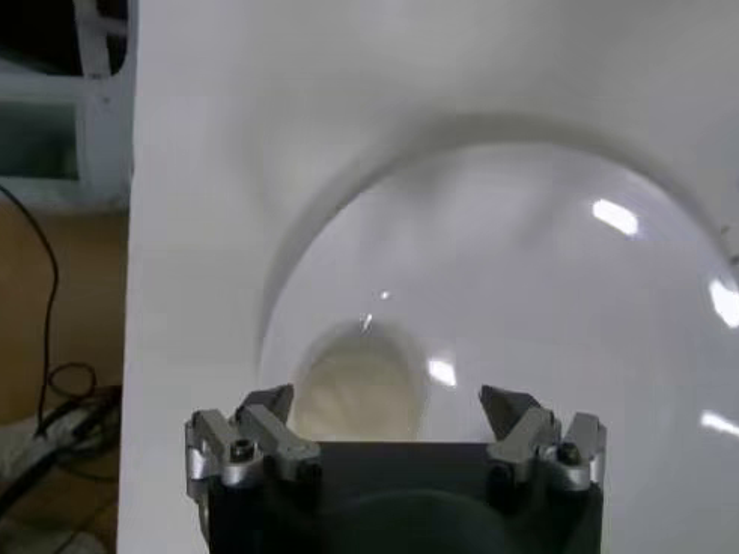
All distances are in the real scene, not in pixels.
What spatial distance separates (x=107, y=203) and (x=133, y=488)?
25.71 inches

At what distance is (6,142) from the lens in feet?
2.647

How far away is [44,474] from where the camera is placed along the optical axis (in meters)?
0.716

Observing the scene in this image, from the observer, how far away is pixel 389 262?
1.047ft

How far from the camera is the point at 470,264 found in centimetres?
32.4

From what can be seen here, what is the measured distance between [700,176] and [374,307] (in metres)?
0.234

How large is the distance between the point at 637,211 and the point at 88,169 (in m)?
0.828

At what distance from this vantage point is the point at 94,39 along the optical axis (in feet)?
2.543

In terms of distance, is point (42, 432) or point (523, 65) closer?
point (523, 65)

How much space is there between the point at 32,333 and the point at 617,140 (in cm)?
119.3

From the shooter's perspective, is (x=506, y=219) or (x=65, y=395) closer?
(x=506, y=219)

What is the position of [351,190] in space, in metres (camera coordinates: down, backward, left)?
(-0.057, -0.325, 0.012)

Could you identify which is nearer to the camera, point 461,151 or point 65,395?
point 461,151

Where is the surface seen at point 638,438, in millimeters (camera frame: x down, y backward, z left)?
(110, -335, -184)

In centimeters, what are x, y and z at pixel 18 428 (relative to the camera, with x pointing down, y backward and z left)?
(33.0, -105.9, 76.6)

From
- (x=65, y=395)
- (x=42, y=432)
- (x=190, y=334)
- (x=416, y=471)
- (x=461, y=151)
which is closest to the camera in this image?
(x=416, y=471)

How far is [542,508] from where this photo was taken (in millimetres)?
141

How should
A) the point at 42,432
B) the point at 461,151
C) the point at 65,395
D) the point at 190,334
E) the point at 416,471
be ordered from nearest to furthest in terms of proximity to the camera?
the point at 416,471
the point at 461,151
the point at 190,334
the point at 42,432
the point at 65,395

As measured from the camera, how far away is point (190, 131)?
320 mm

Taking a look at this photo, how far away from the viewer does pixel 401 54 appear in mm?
319

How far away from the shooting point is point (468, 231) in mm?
319

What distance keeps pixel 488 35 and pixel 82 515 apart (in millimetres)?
1274

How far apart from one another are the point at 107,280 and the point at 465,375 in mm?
929
